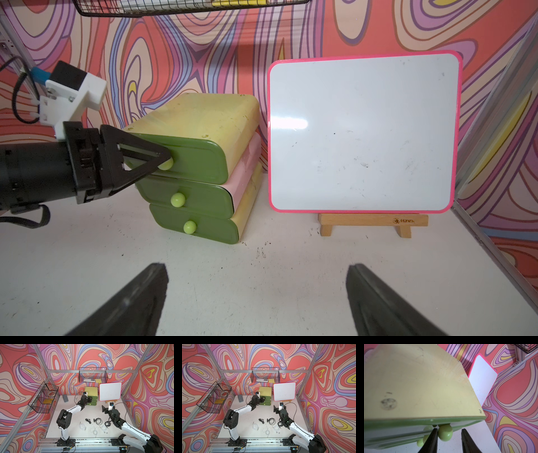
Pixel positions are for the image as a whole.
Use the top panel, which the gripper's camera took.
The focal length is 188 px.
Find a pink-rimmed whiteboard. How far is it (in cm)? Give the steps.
Position in the image: (363, 131)
Edges: (268, 131), (457, 131)
Span in pixels = 457 - 268 = 189 px
True span ≈ 34.7 cm
Depth = focal length · true span / span in pixels = 188 · 34.7 / 189 = 34.5 cm
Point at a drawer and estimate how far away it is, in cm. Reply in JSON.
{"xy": [210, 117], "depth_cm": 32.2}
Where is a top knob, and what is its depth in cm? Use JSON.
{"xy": [167, 164], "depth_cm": 28.7}
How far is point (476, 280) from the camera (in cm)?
31.5
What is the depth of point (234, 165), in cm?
30.5
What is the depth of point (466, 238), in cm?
37.4
